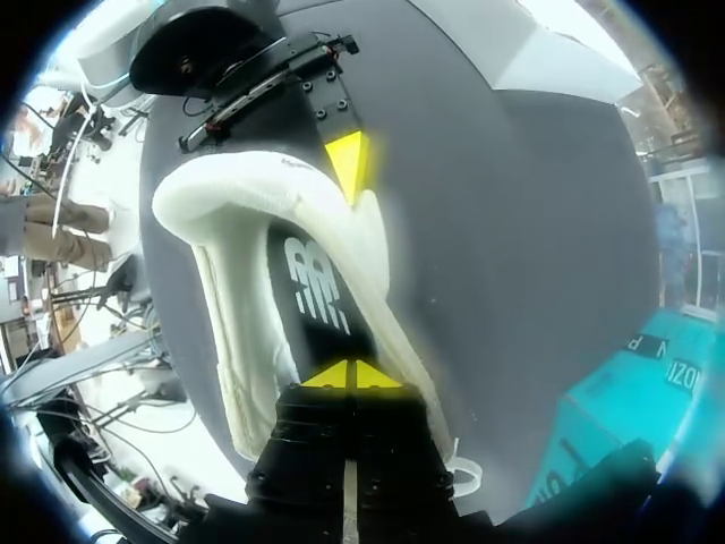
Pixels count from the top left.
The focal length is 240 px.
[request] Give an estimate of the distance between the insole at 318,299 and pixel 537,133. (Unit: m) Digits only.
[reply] 0.237
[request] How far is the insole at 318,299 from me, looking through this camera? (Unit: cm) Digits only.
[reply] 12.5
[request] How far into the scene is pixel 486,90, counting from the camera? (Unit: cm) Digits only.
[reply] 14.5
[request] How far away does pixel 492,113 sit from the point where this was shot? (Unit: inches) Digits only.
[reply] 5.8
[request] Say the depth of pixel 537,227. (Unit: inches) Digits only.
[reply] 6.0
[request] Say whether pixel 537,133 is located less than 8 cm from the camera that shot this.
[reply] No
